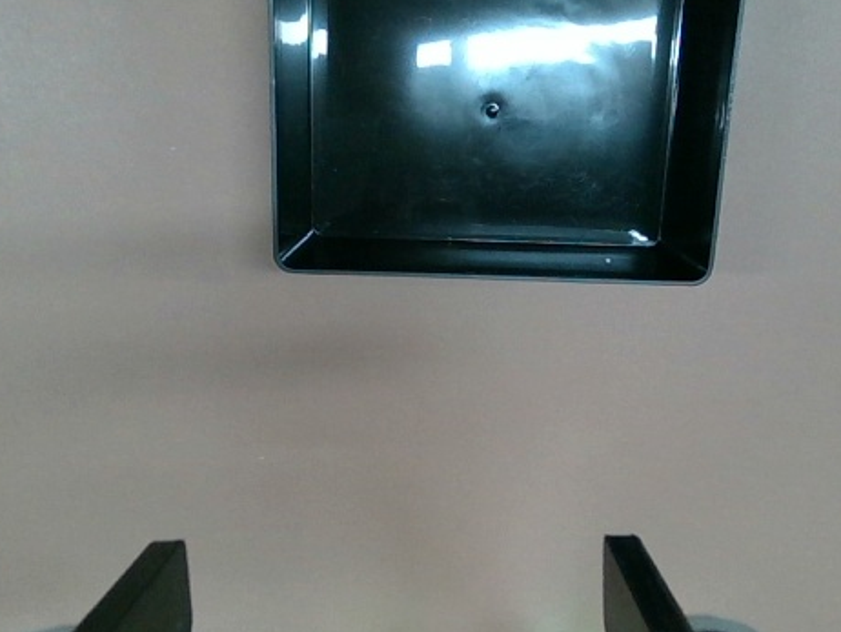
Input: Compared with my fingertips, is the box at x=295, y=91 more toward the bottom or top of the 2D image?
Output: top
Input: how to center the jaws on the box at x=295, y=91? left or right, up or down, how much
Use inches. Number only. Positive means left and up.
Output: (3.9, 6.7)
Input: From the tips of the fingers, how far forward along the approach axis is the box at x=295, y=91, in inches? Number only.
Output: 15.8
